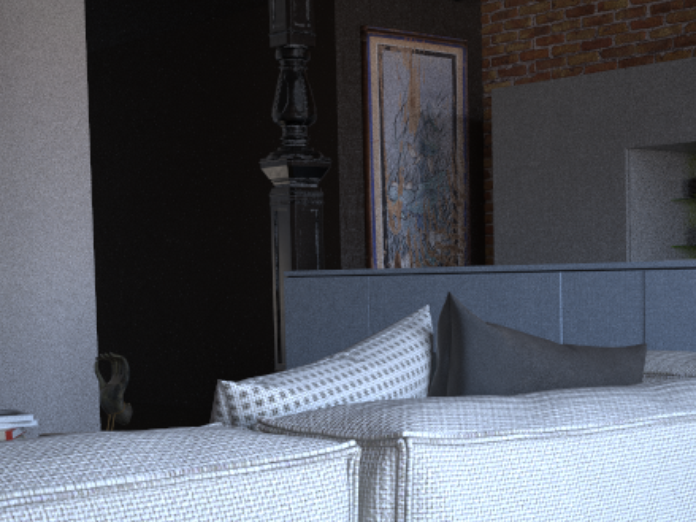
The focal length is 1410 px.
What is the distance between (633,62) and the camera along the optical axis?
25.2 feet

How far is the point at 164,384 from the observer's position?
9457mm

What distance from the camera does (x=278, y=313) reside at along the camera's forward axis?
214 inches

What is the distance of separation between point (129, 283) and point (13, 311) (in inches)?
120

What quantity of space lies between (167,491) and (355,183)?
22.2 ft

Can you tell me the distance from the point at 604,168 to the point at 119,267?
4134 mm

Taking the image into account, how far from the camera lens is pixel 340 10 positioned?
7.97 m

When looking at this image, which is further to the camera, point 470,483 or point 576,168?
point 576,168

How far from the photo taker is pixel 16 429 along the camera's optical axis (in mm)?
3366

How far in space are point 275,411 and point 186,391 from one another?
7.66 m

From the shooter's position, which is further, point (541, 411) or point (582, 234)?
point (582, 234)

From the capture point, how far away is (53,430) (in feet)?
22.4

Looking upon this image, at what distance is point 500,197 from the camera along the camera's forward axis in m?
7.50

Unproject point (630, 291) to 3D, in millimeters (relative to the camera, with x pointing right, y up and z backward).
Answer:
(771, -80, -3805)

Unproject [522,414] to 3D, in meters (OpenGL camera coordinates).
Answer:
(0.20, -0.18, -1.60)

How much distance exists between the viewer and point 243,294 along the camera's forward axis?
8701 mm

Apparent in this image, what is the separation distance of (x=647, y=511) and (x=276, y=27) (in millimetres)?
4018

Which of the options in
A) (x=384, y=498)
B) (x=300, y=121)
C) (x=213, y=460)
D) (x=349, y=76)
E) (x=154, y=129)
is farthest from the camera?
(x=154, y=129)

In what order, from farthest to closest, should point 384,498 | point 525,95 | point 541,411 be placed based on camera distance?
point 525,95 > point 541,411 > point 384,498

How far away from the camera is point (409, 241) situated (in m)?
8.17

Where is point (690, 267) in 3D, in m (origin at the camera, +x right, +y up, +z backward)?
(0.90, -0.01, -3.65)

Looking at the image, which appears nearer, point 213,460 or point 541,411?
point 213,460

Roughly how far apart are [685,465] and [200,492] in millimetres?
681
